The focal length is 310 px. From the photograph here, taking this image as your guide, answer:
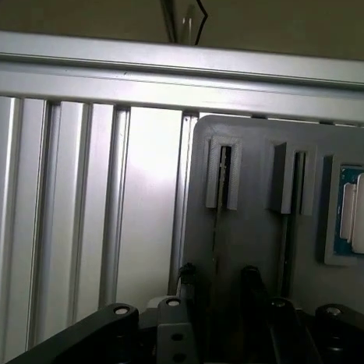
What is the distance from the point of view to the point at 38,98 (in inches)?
7.11

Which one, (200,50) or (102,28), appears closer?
(200,50)

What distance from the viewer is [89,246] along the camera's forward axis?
18.0 centimetres

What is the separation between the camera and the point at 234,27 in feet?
3.403

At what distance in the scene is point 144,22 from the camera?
1.053 m

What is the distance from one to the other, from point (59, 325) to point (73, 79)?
0.143 m

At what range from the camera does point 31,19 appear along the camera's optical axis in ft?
3.473

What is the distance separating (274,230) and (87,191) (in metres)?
0.109

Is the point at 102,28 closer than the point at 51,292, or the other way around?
the point at 51,292

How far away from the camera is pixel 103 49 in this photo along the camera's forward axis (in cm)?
17.8

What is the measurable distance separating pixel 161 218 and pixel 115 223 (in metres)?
0.028

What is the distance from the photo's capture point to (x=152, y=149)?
0.179 m

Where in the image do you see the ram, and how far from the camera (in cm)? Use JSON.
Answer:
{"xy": [216, 229], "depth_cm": 16.4}

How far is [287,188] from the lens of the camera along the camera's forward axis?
0.147 meters

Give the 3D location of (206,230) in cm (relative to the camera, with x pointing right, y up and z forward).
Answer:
(1.3, -2.7, 16.9)

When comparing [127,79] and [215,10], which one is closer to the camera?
[127,79]

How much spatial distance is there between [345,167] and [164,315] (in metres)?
0.120

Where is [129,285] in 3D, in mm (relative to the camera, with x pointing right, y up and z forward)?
(-31, -60, 178)
